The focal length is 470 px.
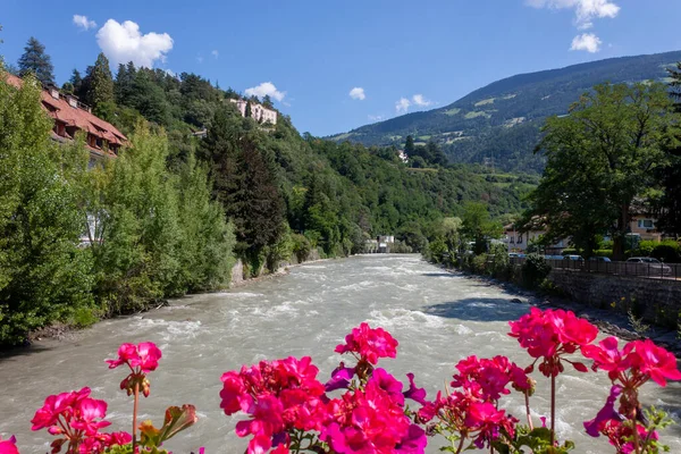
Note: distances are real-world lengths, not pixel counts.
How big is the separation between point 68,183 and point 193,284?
1381cm

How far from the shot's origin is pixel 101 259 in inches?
706

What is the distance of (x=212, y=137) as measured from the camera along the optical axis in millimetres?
38906

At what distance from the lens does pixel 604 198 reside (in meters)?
25.1

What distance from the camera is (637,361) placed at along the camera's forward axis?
1.78 m

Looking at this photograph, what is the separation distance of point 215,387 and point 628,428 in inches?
410

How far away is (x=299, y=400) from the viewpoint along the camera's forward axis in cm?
169

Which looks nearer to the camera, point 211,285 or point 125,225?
point 125,225

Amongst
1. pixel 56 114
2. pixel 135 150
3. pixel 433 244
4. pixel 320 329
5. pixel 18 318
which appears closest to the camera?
pixel 18 318

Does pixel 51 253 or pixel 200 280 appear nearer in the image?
pixel 51 253

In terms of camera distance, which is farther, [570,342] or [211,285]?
[211,285]

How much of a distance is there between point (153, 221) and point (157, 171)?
8.31 feet

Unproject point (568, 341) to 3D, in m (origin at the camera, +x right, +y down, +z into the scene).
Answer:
(0.97, 0.48, 1.99)

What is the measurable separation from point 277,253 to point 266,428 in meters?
43.5

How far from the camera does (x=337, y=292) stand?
30984 millimetres

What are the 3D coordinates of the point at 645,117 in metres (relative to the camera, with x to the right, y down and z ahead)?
(16.91, -6.08, 26.03)

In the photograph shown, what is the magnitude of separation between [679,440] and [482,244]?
46384 mm

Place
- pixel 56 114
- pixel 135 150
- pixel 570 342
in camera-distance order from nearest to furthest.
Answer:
pixel 570 342
pixel 135 150
pixel 56 114

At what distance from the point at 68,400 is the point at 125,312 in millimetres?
20936

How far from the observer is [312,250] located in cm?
7406

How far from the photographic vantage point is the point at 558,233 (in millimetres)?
28625

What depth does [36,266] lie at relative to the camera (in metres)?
12.8

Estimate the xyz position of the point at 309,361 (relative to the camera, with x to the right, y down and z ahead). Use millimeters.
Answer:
(-131, 567, 1977)
